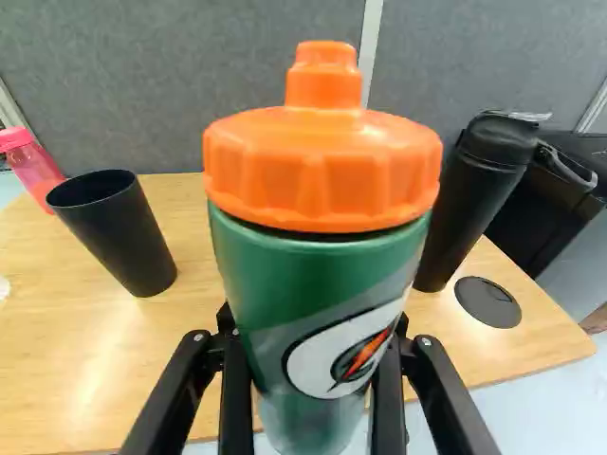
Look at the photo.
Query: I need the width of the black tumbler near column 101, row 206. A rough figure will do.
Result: ~82 millimetres
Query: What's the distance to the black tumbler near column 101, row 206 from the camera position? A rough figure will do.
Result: ~226 millimetres
